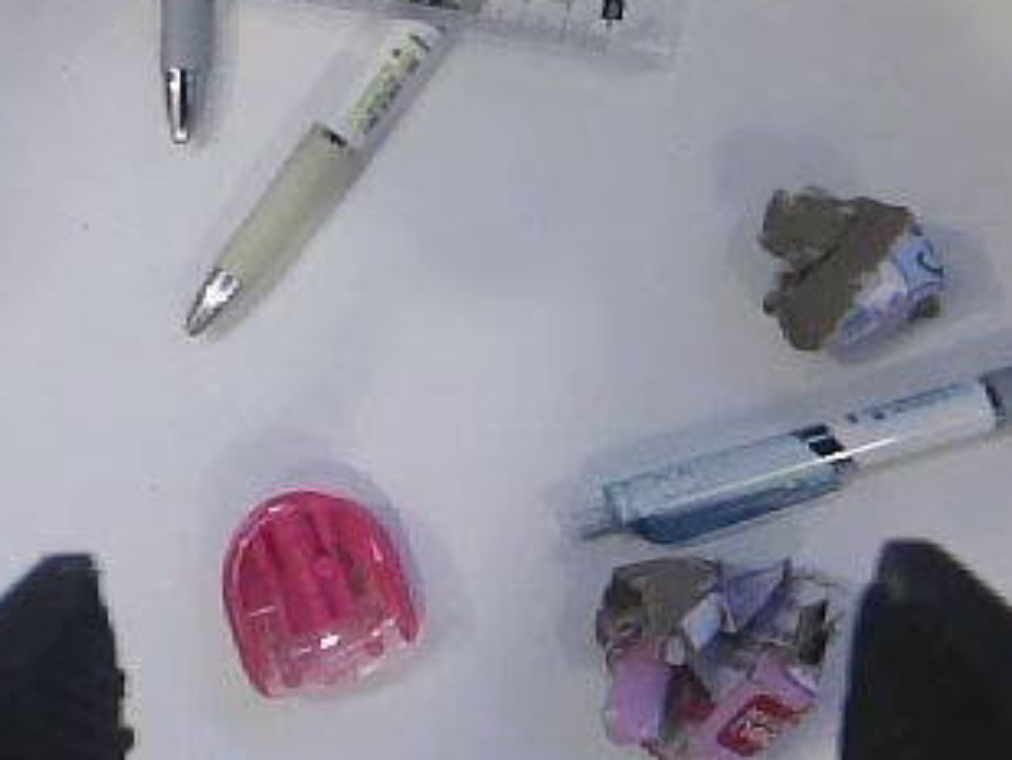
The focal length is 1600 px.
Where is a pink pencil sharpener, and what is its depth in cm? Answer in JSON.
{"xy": [322, 588], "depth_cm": 33.6}
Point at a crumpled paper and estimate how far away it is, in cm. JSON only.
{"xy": [718, 656], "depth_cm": 32.2}
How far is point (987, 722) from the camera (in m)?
0.091
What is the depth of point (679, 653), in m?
0.318
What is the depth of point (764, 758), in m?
0.338
